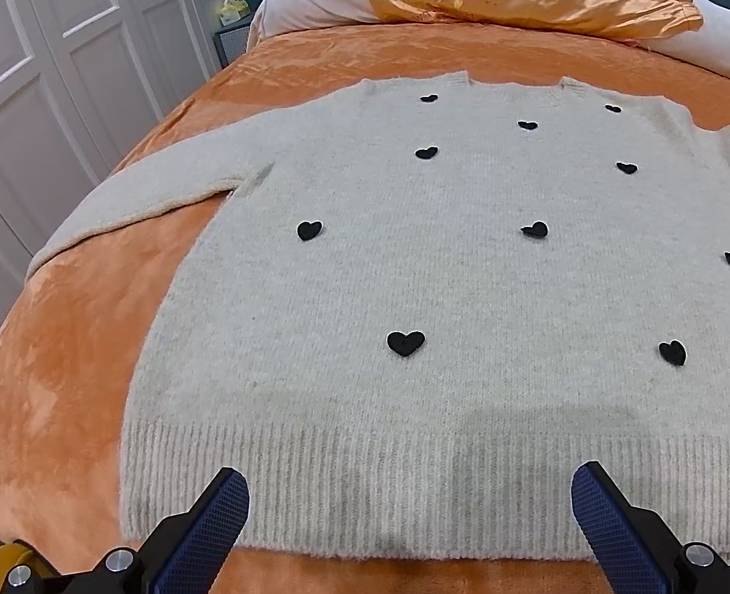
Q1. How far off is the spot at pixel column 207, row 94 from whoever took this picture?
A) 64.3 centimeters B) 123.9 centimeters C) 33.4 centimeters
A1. A

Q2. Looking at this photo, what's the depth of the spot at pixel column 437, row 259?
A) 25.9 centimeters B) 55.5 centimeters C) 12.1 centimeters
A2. A

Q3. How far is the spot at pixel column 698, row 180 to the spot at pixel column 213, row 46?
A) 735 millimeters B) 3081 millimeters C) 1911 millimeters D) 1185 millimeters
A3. C

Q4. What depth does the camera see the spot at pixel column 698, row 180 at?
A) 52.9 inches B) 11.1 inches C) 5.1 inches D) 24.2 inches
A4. B

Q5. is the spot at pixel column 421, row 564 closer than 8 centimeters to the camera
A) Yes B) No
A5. B

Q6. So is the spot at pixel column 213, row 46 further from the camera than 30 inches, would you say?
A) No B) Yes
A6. B

